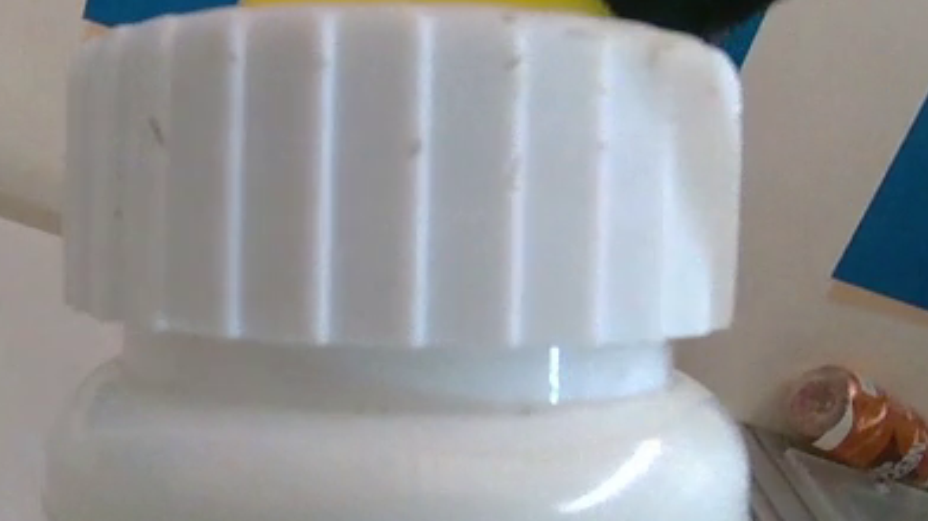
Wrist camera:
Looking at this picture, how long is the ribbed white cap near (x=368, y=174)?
about 48 mm
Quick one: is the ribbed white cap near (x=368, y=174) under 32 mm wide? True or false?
true
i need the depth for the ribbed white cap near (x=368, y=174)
about 55 mm
